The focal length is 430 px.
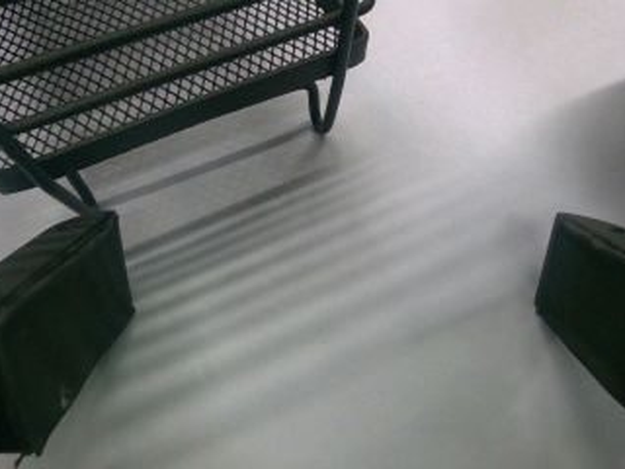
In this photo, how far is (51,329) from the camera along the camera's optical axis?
6.4 centimetres

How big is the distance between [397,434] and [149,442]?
0.169ft

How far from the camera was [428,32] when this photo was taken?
0.456 feet

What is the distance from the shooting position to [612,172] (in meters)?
0.118

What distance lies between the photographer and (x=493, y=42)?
0.452 feet

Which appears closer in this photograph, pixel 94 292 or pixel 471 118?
pixel 94 292

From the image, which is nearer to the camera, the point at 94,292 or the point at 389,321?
the point at 94,292

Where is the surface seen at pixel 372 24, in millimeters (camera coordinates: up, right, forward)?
(69, 20, 140)

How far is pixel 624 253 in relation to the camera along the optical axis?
2.77 inches

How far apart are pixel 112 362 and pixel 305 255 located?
5.0 cm

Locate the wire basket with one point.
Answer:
[137, 79]

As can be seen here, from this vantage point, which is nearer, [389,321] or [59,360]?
[59,360]

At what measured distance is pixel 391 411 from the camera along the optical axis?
0.091m

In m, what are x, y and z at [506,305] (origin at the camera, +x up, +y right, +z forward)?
(-0.017, 0.046, 0.101)

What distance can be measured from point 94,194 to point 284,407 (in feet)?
0.239

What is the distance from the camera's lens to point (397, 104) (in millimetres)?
125

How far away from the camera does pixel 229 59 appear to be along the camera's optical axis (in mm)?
77

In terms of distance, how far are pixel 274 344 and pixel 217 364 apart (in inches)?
0.52
